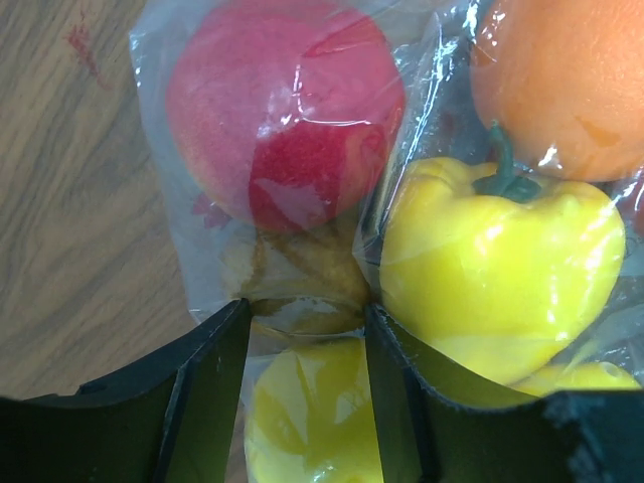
Would the point at column 407, row 387 be farther from the viewpoint than the point at column 212, row 150? Yes or no?
no

Determine whether the point at column 192, row 393 is positioned farther from the camera than the point at column 394, row 294. Yes or no?
no

How far is the point at column 539, row 36 away from the point at column 394, row 294?
8.9 cm

Next, the distance between the point at column 407, row 387 and the point at column 310, row 344.
8.1 cm

